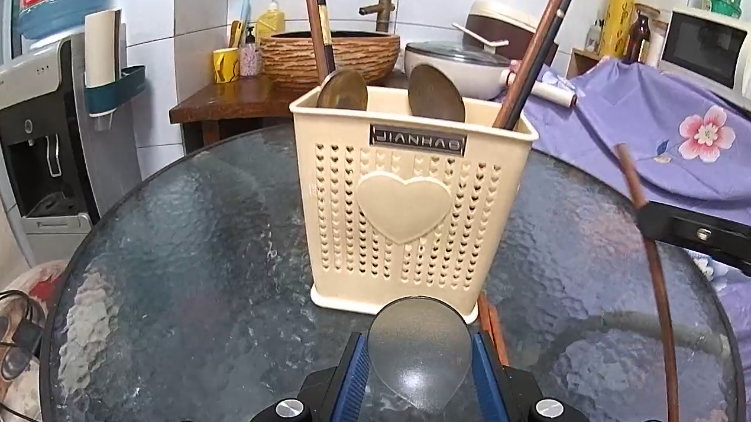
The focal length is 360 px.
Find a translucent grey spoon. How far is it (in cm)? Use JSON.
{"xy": [420, 360], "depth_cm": 11.9}
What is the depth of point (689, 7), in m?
0.683
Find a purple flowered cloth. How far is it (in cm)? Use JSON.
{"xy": [712, 162], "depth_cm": 61.2}
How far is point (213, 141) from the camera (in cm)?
78.0
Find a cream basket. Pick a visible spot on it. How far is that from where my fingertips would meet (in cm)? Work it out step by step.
Where the fingertips would meet: at (421, 341), depth ≈ 13.1 cm
Cream basket: at (414, 198), depth ≈ 21.2 cm
Ahead = object depth - fingertip depth = 21.2 - 13.1 = 8.1 cm
Right of the fingertips ≈ -0.4 cm
Down from the fingertips ≈ -6.3 cm
Distance = √(ahead² + right² + down²) = √(8.1² + (-0.4)² + (-6.3)²) = 10.3 cm
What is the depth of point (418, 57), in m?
0.798
